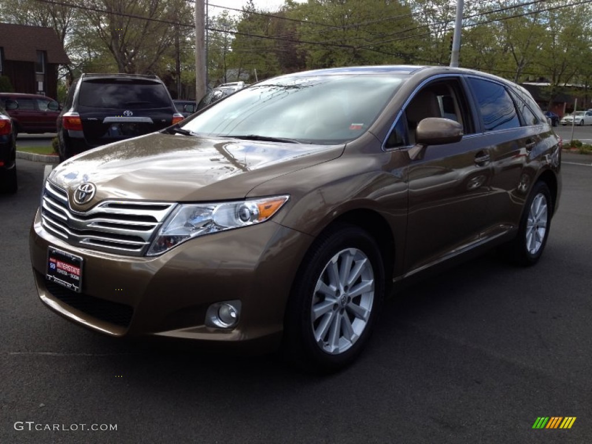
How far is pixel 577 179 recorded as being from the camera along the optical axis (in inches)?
490

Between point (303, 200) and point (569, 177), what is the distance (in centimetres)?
1163

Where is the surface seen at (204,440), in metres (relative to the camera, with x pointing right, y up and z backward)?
(-0.39, -0.93, -2.48)

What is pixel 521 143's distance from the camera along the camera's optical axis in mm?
4789

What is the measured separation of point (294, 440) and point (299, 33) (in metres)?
49.8

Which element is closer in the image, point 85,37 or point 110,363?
point 110,363

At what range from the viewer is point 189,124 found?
4398mm

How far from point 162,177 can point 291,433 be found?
1.34 metres

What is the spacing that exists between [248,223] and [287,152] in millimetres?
700

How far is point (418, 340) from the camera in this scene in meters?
3.59

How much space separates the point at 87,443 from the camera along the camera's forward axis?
7.96 ft

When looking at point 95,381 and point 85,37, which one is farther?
point 85,37

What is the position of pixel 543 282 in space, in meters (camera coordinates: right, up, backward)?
(2.07, -0.51, -4.88)

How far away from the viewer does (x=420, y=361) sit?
3291 millimetres

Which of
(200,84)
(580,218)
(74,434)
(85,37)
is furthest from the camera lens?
(85,37)

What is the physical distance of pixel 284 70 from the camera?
60.6 metres

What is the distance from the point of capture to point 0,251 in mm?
5172

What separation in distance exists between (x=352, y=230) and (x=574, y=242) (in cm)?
426

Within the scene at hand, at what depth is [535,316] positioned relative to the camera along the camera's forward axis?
4.08 metres

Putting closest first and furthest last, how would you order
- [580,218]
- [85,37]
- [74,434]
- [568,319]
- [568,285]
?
[74,434] → [568,319] → [568,285] → [580,218] → [85,37]

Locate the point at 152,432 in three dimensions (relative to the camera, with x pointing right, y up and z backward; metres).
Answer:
(-0.62, -0.91, -2.52)

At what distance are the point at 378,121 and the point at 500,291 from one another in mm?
1946

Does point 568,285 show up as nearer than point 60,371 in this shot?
No
